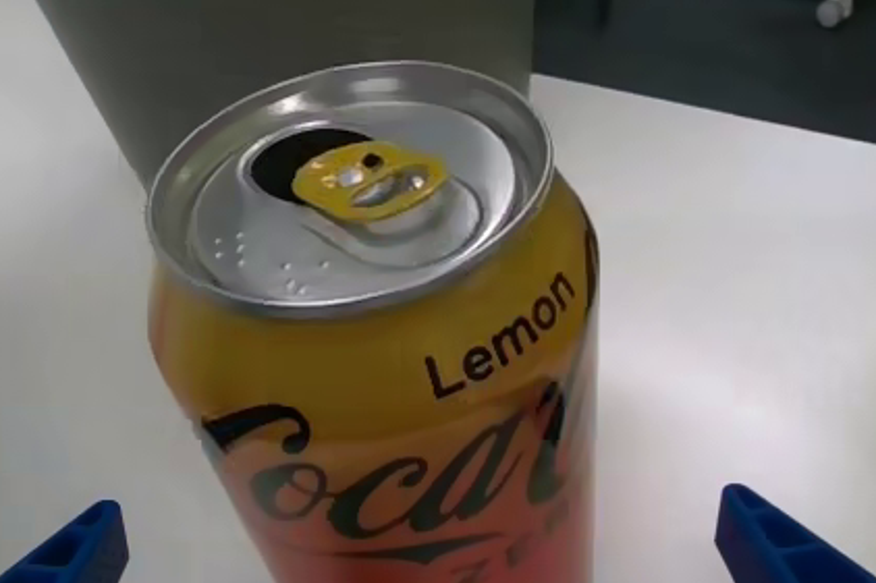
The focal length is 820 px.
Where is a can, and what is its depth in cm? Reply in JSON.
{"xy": [391, 337], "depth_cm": 10.3}
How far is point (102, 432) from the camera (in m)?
0.266
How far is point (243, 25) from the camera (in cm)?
23.5
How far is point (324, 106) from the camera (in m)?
0.144
